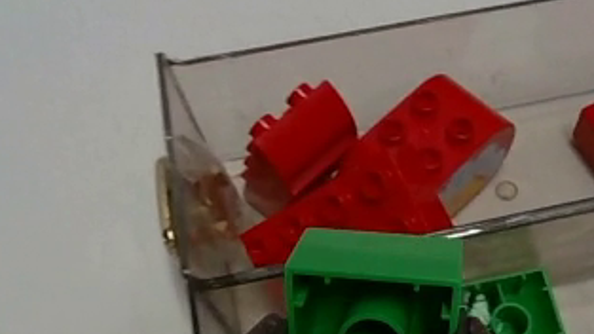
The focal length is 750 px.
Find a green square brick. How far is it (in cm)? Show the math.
Location: (372, 298)
Endpoints: (289, 320), (454, 331)
Span in pixels = sqrt((454 - 289)^2 + (331 - 320)^2) = 165 px
Physical span: about 3.0 cm
Distance = focal length * physical span / span in pixels = 750 * 3.0 / 165 = 13.6 cm
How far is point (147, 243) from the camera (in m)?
0.277
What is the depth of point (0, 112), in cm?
30.0
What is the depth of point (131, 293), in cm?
27.0
